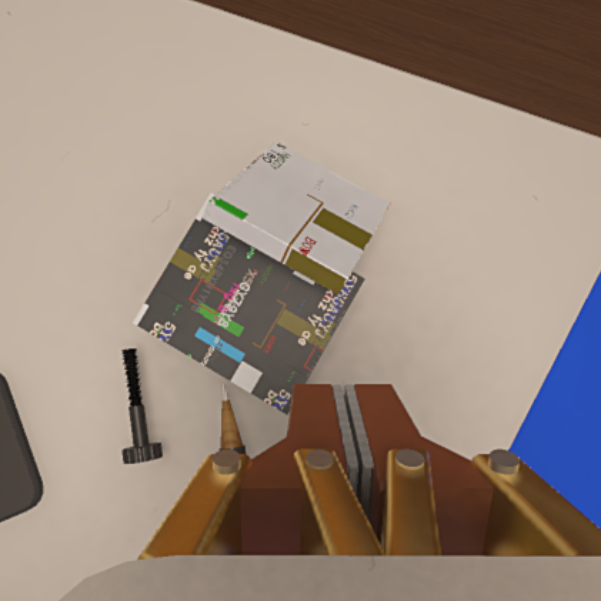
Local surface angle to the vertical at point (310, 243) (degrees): 46
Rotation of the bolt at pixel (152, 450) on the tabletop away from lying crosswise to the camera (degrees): 80
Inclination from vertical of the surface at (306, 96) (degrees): 90
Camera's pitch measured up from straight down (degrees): 7
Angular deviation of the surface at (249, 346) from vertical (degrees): 90
